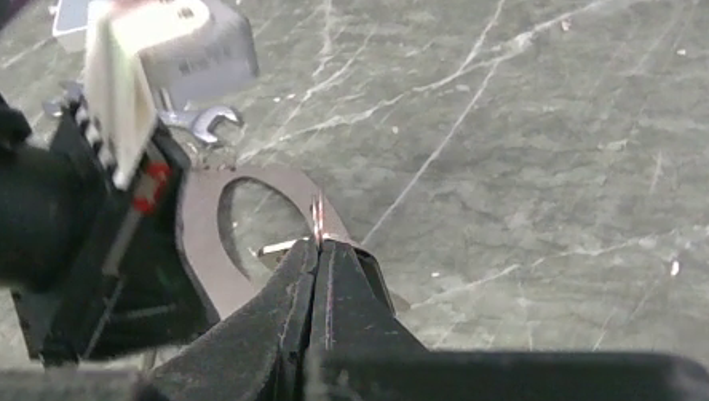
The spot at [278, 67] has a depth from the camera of 51.2 cm.
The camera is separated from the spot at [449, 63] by 48.0 cm.
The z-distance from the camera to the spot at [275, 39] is 52.9 cm.
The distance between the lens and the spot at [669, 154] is 41.1 cm.
